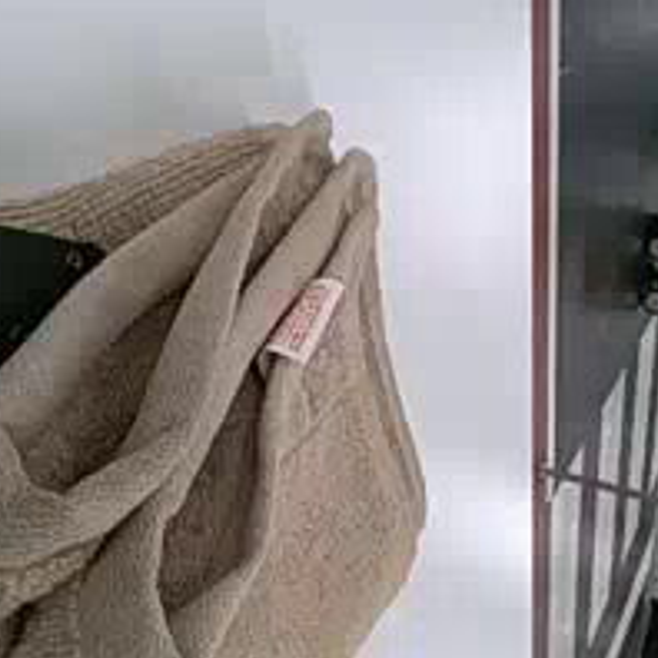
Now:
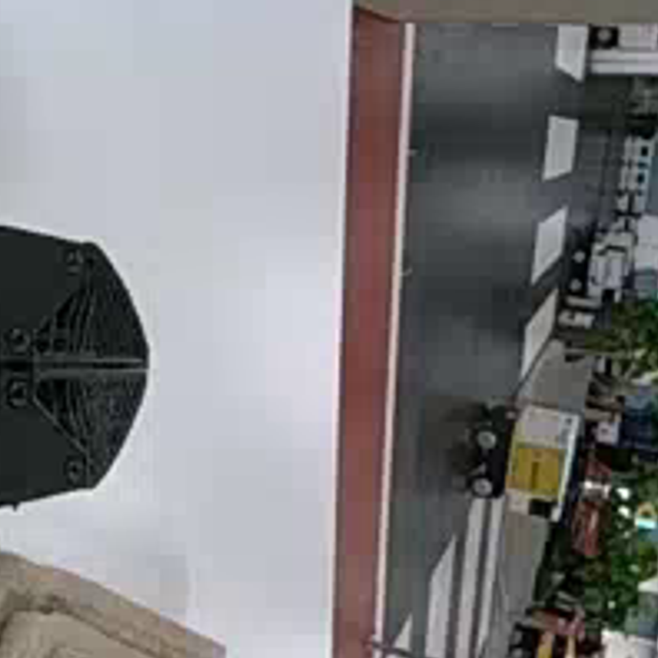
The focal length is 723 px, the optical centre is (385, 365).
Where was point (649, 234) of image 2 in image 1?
out of view
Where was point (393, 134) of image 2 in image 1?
out of view
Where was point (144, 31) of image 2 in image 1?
out of view
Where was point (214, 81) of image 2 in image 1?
out of view
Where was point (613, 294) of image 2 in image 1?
out of view
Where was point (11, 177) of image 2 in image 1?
out of view
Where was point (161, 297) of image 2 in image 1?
out of view
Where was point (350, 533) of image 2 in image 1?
hidden
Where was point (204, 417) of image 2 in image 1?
out of view
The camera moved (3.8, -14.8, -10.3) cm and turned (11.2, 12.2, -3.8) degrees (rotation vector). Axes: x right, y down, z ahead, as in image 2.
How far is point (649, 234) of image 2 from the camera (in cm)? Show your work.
Match in image 1: out of view, so can't triangulate
Depth by eye ~ 1406.6 cm
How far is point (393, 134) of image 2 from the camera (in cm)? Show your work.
Match in image 1: out of view, so can't triangulate
Depth by eye ~ 287.5 cm
